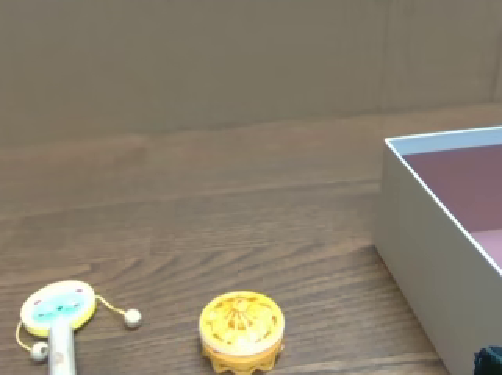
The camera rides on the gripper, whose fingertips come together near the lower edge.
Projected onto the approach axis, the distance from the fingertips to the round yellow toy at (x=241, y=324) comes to 16.6cm.
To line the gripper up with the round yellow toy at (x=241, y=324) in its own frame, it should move 1.0cm right and 13.7cm down.
